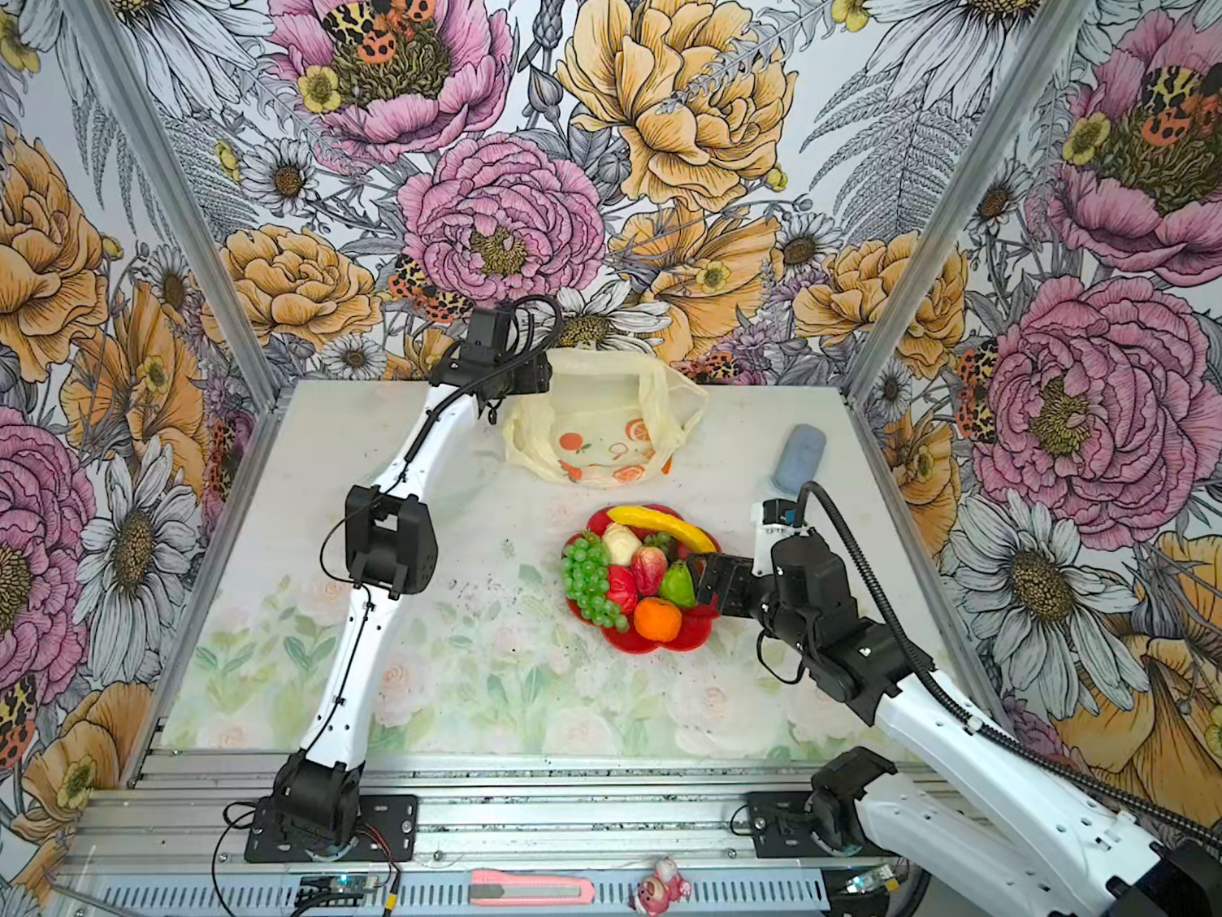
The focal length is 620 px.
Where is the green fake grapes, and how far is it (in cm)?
(586, 561), 89.0 cm
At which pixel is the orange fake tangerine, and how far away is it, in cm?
(656, 618), 87.6 cm
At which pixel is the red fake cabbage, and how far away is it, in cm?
(622, 589), 89.4 cm
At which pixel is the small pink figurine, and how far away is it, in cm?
(665, 887), 69.3 cm
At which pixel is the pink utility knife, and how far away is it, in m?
(488, 887), 0.708 m
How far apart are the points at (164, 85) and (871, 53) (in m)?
0.956
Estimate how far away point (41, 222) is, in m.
0.705
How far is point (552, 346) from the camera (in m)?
1.203
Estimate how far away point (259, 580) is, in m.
0.973
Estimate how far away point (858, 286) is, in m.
1.103
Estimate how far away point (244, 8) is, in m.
0.777
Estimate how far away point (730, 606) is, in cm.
72.5
